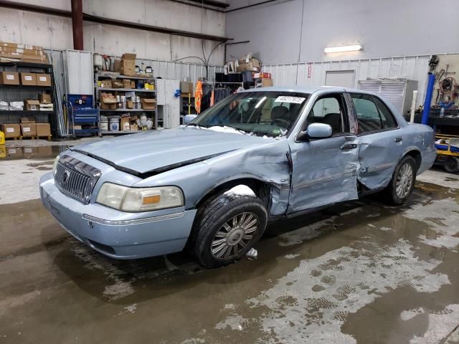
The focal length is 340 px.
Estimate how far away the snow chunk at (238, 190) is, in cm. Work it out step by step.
Edges: (224, 193), (255, 194)
Actual size ~ 23.9 cm
Size in pixels = sqrt((255 - 224)**2 + (194 - 193)**2) = 31 px
Distance from the camera = focal length * actual size / size in pixels = 340 * 23.9 / 31 = 262.1 cm
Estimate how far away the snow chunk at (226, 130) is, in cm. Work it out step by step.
Edges: (207, 127), (244, 133)
Actual size ~ 35.5 cm
Size in pixels = sqrt((244 - 207)**2 + (133 - 127)**2) = 37 px
Distance from the camera = focal length * actual size / size in pixels = 340 * 35.5 / 37 = 326.2 cm
